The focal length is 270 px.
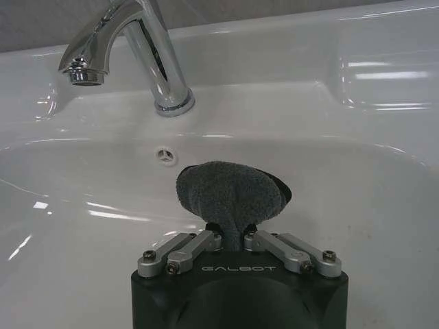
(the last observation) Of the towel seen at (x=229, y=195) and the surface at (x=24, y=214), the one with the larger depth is the surface at (x=24, y=214).
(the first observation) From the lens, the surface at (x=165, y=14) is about 32.0 centimeters away.
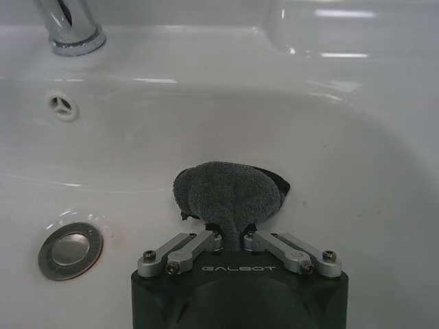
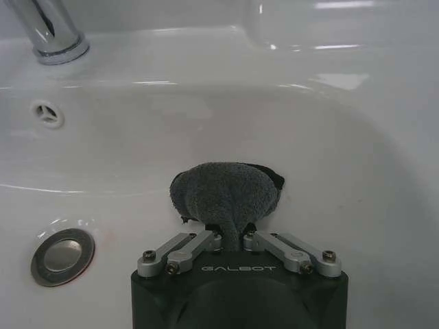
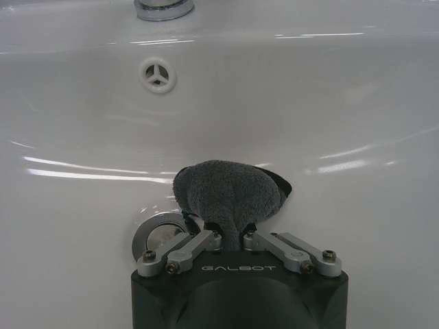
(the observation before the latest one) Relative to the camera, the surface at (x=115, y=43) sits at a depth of 26.4 centimeters.
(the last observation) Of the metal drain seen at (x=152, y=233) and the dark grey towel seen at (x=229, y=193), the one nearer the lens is the dark grey towel.
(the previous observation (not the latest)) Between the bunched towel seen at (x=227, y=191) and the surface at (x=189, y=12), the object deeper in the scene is the surface at (x=189, y=12).
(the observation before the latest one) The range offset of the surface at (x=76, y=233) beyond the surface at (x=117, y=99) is 4.5 centimeters.
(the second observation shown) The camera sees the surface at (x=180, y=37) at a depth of 25.9 centimeters.
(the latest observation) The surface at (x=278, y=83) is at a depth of 20.9 centimeters.
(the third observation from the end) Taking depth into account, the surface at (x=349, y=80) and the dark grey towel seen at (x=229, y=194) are 12.9 centimeters apart.
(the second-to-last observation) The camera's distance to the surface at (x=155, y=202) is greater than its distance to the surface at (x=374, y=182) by 10.3 centimeters.
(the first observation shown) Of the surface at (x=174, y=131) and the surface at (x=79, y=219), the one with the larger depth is the surface at (x=79, y=219).
